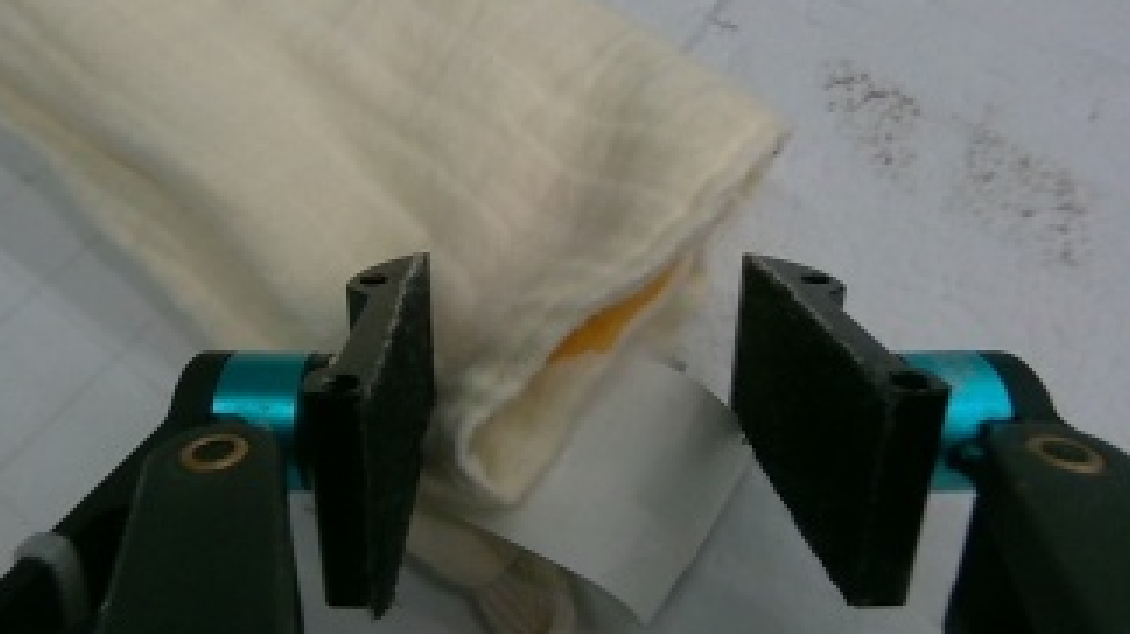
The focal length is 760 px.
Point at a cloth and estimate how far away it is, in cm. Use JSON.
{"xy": [292, 99], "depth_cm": 12.3}
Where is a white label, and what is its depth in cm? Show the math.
Location: (624, 485)
Edges: (566, 568), (687, 375)
Apparent span = sqrt((687 - 566)**2 + (568 - 375)**2) = 228 px
True span ~ 2.9 cm
Distance from the camera = focal length * true span / apparent span = 760 * 2.9 / 228 = 9.7 cm
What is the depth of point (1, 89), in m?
0.14
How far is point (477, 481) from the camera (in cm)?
8.9
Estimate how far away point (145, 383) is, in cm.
11.3
